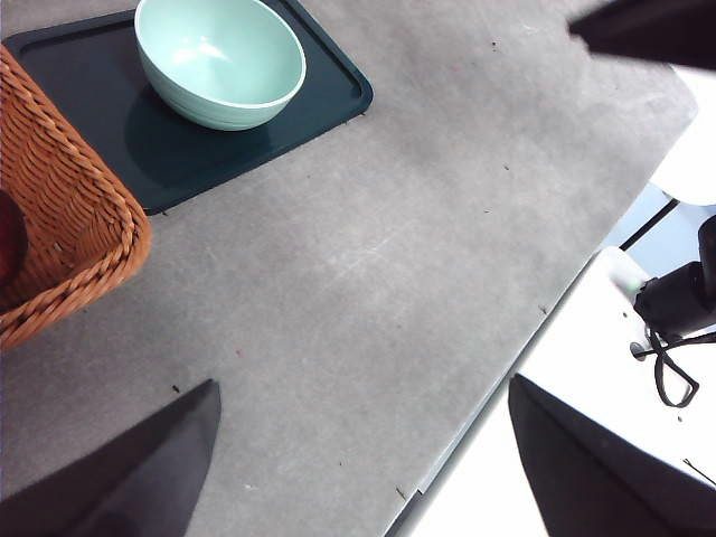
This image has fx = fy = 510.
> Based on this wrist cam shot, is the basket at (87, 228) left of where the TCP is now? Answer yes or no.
yes
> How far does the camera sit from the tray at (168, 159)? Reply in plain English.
37.2 centimetres or so.
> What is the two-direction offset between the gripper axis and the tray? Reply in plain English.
I'd say 14.5 centimetres to the left and 1.6 centimetres up.
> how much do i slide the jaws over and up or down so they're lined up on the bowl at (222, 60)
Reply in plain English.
Shift 12.3 centimetres to the left and 8.5 centimetres up.
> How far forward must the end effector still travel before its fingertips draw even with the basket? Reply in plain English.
Still 17.5 centimetres.
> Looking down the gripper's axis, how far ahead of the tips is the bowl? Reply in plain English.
36.1 centimetres along the approach axis.
